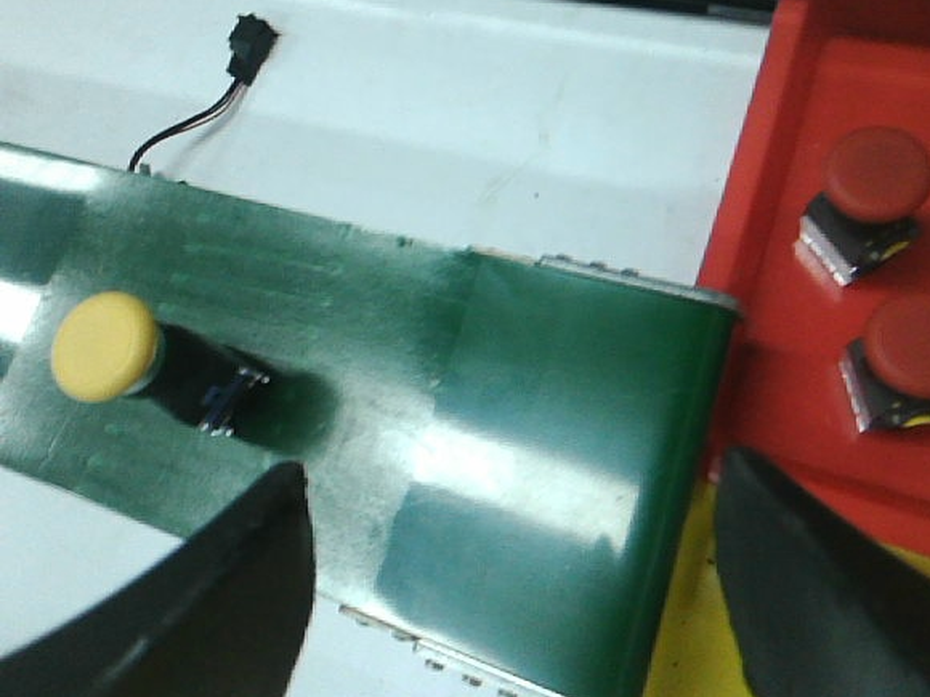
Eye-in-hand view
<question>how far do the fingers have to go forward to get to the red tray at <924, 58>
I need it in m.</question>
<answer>0.297 meters.</answer>
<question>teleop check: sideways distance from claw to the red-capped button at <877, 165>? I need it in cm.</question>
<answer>Right by 13.1 centimeters.</answer>
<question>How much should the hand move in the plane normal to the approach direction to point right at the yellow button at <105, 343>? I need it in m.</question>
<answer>Left by 0.140 meters, then down by 0.037 meters.</answer>
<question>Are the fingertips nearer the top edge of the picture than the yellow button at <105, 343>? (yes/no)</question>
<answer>No.</answer>
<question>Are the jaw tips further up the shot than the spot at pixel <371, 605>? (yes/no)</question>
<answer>Yes.</answer>
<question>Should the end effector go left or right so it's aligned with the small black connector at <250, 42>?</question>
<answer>Left.</answer>
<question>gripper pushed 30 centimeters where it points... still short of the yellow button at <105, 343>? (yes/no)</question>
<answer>No.</answer>
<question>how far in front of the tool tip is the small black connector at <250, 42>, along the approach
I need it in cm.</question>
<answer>39.2 centimeters.</answer>
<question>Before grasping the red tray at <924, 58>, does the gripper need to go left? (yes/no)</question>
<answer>No.</answer>
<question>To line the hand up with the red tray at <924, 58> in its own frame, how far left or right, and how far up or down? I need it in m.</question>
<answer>Right by 0.192 meters, then up by 0.046 meters.</answer>
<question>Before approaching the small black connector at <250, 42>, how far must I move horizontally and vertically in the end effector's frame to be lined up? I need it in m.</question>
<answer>Left by 0.157 meters, then up by 0.049 meters.</answer>
